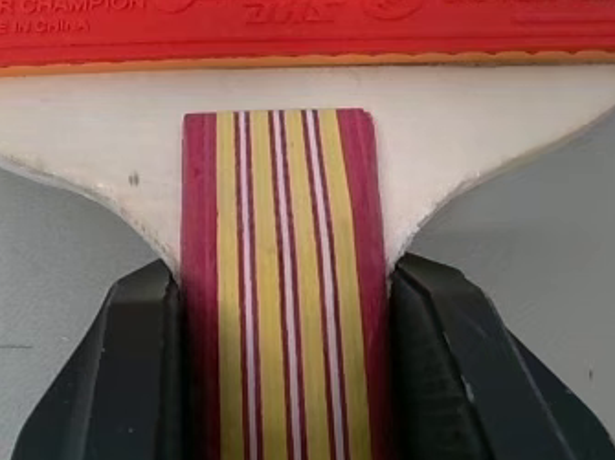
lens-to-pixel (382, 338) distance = 81 millimeters.
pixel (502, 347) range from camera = 70 millimeters.
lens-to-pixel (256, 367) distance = 76 millimeters.
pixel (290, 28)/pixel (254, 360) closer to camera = Pixel (254, 360).
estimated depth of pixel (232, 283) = 79 millimeters.
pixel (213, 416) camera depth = 73 millimeters.
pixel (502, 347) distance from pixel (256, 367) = 24 millimeters.
